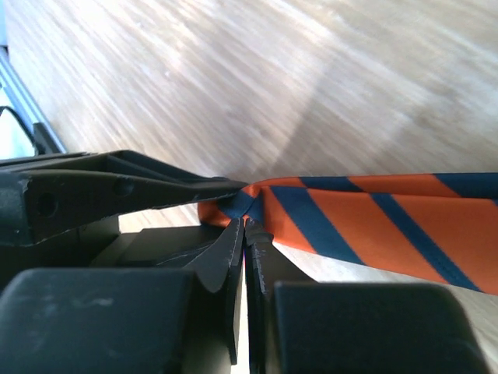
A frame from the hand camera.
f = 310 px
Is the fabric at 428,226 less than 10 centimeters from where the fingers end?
yes
